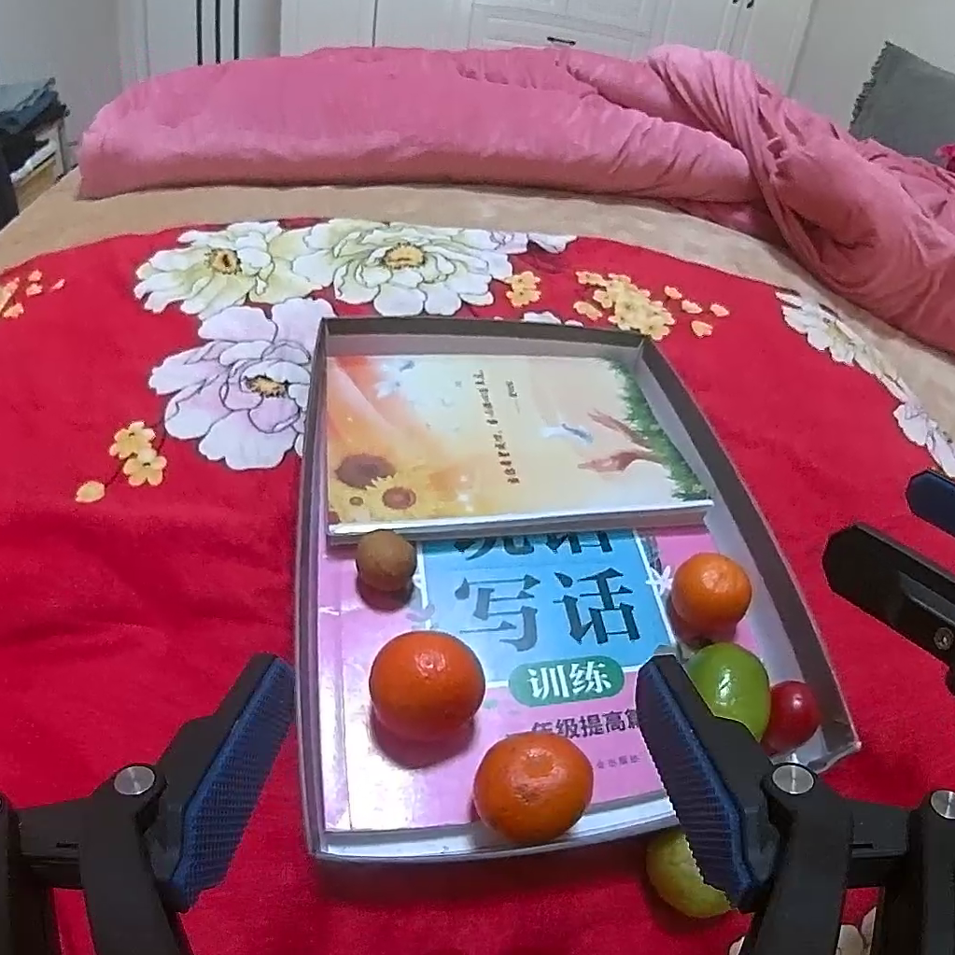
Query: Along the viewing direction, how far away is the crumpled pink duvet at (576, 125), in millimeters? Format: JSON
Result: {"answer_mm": 606}
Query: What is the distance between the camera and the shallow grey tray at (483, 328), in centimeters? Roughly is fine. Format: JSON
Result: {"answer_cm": 36}
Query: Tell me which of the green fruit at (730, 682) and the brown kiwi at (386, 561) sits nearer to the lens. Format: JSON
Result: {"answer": "green fruit"}
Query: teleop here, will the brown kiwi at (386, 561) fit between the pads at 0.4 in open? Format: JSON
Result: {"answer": false}
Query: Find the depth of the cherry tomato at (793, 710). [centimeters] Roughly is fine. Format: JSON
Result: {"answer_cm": 20}
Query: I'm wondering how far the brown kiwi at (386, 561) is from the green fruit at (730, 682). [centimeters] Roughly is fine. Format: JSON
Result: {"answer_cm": 15}
